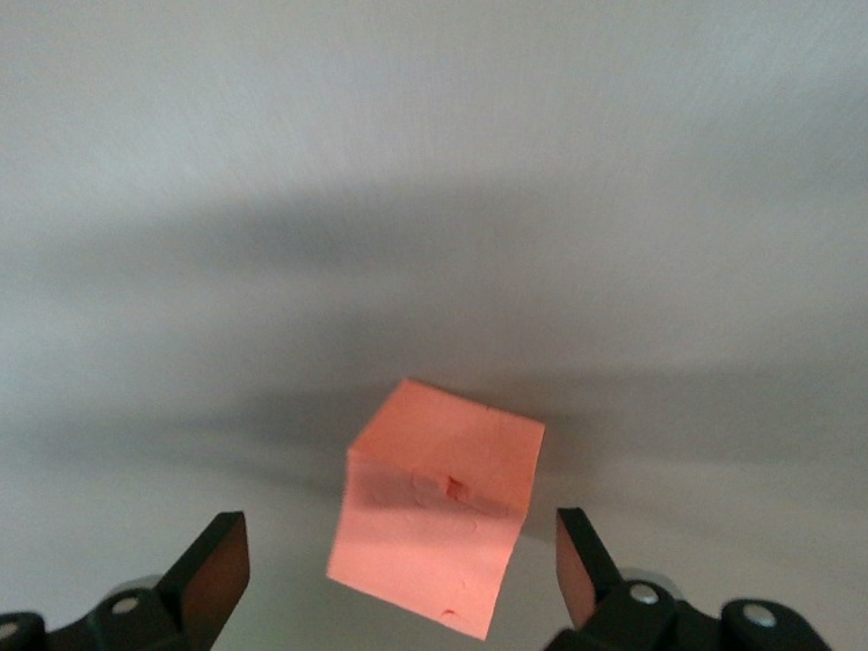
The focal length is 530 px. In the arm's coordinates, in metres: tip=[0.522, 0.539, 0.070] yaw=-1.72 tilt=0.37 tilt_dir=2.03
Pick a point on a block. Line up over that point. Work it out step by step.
Block: pixel (441, 467)
Spot straight below the gripper: (418, 490)
Offset right in the image ≈ 0.006 m
Offset up in the image ≈ 0.006 m
Image right, in the arm's axes = (cos(yaw), sin(yaw)) = (cos(-1.72), sin(-1.72)) = (-0.149, -0.989)
Image up, in the arm's axes = (-sin(yaw), cos(yaw)) = (0.989, -0.149)
Move = offset right × image right + offset up × image up = 0.006 × (-0.149, -0.989) + 0.006 × (0.989, -0.149) = (0.005, -0.007) m
Target = tip + move = (0.522, 0.539) + (0.005, -0.007) = (0.527, 0.532) m
Length of the move = √(0.005² + (-0.007)²) = 0.009 m
Lined up already (within 0.02 m)? 0.009 < 0.02, so yes
